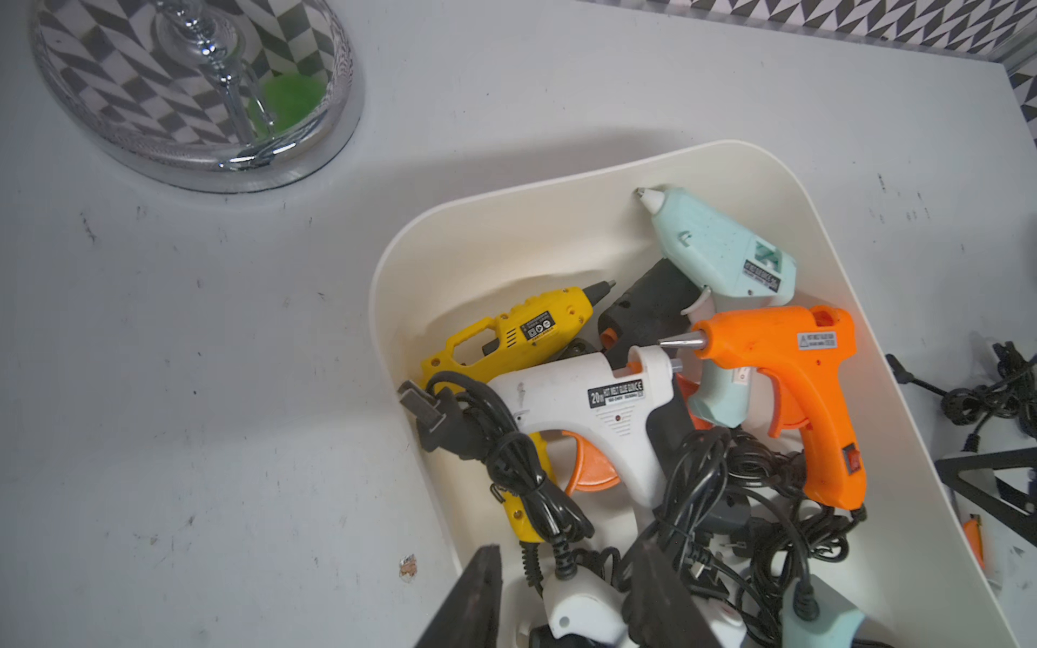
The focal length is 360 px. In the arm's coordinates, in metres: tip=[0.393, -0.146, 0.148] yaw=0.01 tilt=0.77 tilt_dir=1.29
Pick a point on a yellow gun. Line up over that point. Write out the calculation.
Yellow gun: at (541, 325)
Going straight down, the gripper lands at: (490, 496)
Error right in the picture ≈ 0.031 m
Error up in the picture ≈ 0.087 m
Picture right, in the arm's axes = (cos(yaw), sin(yaw)) = (cos(0.01), sin(0.01)) = (1.000, 0.010)
Picture up, in the arm's axes = (-sin(yaw), cos(yaw)) = (-0.010, 1.000)
Move = error right × picture right + error up × picture up = 0.031 × (1.000, 0.010) + 0.087 × (-0.010, 1.000) = (0.030, 0.087) m
Goal = tip + move = (0.393, -0.146) + (0.030, 0.087) = (0.423, -0.059) m
Distance to move = √(0.030² + 0.087²) = 0.092 m
Already lined up (within 0.02 m)? 0.092 ≥ 0.02, so no
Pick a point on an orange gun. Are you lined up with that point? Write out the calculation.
Orange gun: at (797, 343)
Going straight down, the gripper lands at: (490, 496)
Error right in the picture ≈ 0.164 m
Error up in the picture ≈ 0.073 m
Picture right, in the arm's axes = (cos(yaw), sin(yaw)) = (cos(0.01), sin(0.01)) = (1.000, 0.010)
Picture up, in the arm's axes = (-sin(yaw), cos(yaw)) = (-0.010, 1.000)
Move = error right × picture right + error up × picture up = 0.164 × (1.000, 0.010) + 0.073 × (-0.010, 1.000) = (0.163, 0.075) m
Goal = tip + move = (0.393, -0.146) + (0.163, 0.075) = (0.556, -0.071) m
Distance to move = √(0.163² + 0.075²) = 0.179 m
Lined up (within 0.02 m)? 0.179 ≥ 0.02, so no
